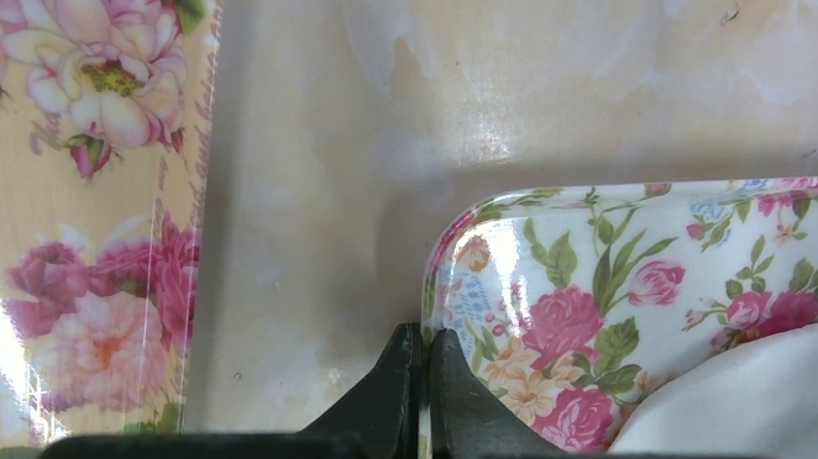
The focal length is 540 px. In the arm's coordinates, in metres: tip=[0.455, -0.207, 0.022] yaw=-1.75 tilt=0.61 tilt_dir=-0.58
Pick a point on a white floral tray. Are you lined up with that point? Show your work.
White floral tray: at (598, 285)
Where the gripper would land, going straight down: (421, 339)
Offset right in the image: about 0.055 m
Offset up in the image: about 0.012 m
Image right, in the arm's axes = (cos(yaw), sin(yaw)) = (cos(-1.75), sin(-1.75)) = (-0.178, -0.984)
Image up, in the arm's axes = (-sin(yaw), cos(yaw)) = (0.984, -0.178)
Move = offset right * image right + offset up * image up = 0.055 * (-0.178, -0.984) + 0.012 * (0.984, -0.178) = (0.002, -0.056) m
New position = tip + move = (0.455, -0.207) + (0.002, -0.056) = (0.457, -0.263) m
Distance to move = sqrt(0.002^2 + (-0.056)^2) = 0.056 m
Lined up (within 0.02 m)? 0.056 >= 0.02, so no
